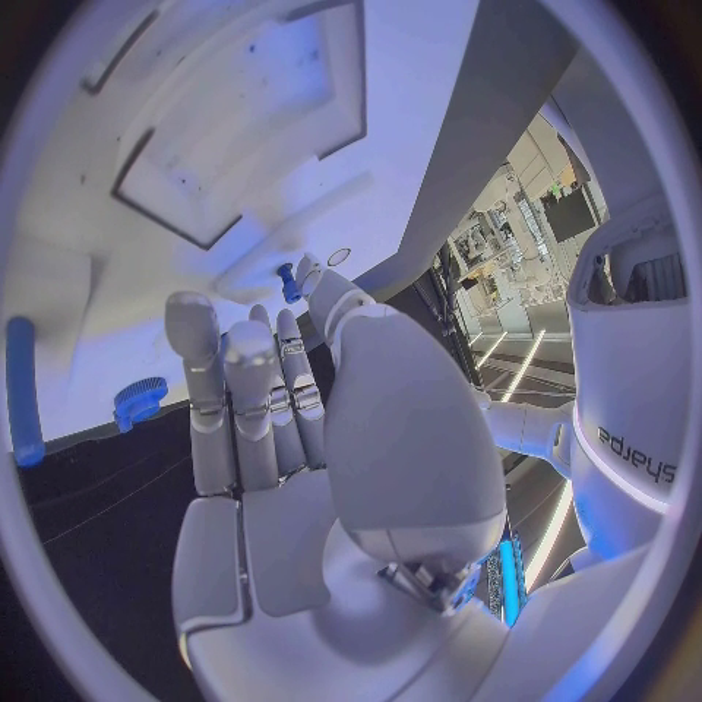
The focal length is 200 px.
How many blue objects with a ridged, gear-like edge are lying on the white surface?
One
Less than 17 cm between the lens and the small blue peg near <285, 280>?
Yes
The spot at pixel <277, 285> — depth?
14.9 cm
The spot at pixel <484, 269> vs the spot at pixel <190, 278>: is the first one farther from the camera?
Yes
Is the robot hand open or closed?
Open
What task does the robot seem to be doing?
The robot hand seems to be reaching for small blue parts on a white work surface.
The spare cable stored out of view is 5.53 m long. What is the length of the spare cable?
The spare cable is 5.53 m long.
